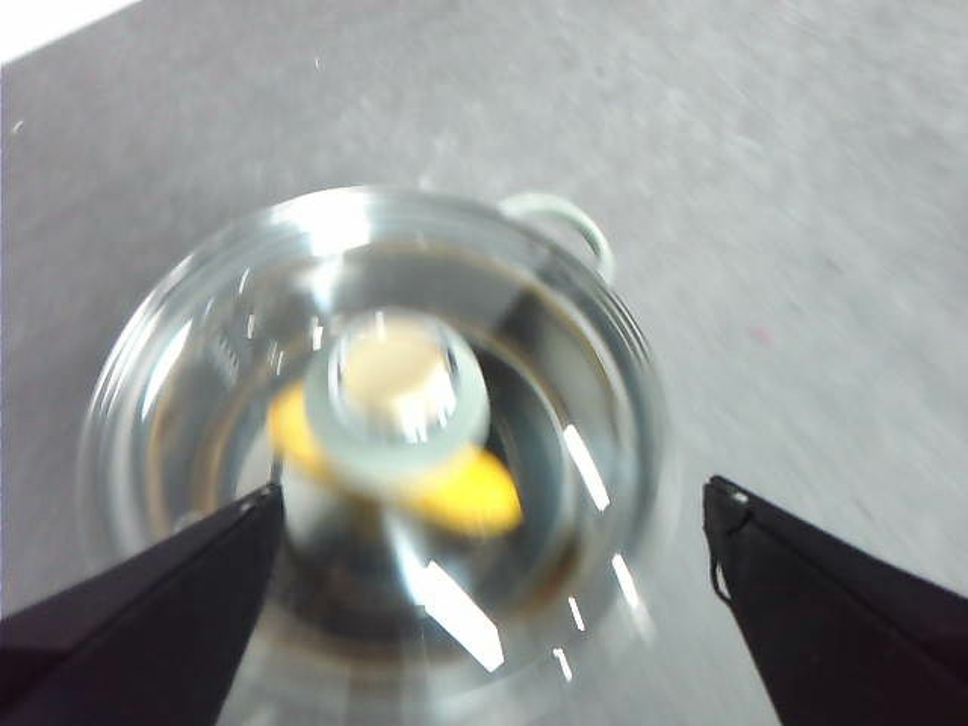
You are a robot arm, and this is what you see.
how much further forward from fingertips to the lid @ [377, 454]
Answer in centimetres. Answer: 11.8 centimetres
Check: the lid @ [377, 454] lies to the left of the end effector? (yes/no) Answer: yes
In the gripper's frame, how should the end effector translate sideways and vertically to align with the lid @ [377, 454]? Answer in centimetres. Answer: left by 4.5 centimetres, then down by 5.2 centimetres
